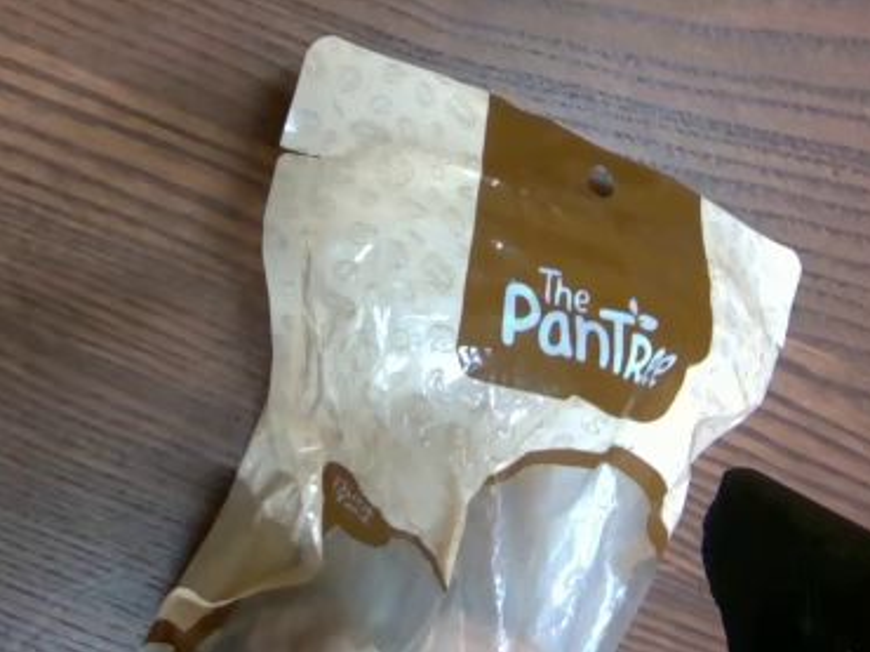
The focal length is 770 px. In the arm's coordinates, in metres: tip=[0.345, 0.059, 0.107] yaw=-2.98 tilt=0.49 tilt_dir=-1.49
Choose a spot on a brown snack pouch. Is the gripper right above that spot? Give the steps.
Brown snack pouch: pixel (532, 304)
Going straight down, the gripper lands at: (319, 403)
Gap right in the picture ≈ 0.043 m
Gap up in the picture ≈ 0.021 m
Picture right, in the arm's axes = (cos(yaw), sin(yaw)) = (cos(-2.98), sin(-2.98)) = (-0.987, -0.161)
Picture up, in the arm's axes = (-sin(yaw), cos(yaw)) = (0.161, -0.987)
Move = gap right · picture right + gap up · picture up = 0.043 · (-0.987, -0.161) + 0.021 · (0.161, -0.987) = (-0.039, -0.028) m
New position = tip + move = (0.345, 0.059) + (-0.039, -0.028) = (0.306, 0.031) m
Distance to move = √((-0.039)² + (-0.028)²) = 0.048 m
Lined up (within 0.02 m)? 0.048 ≥ 0.02, so no
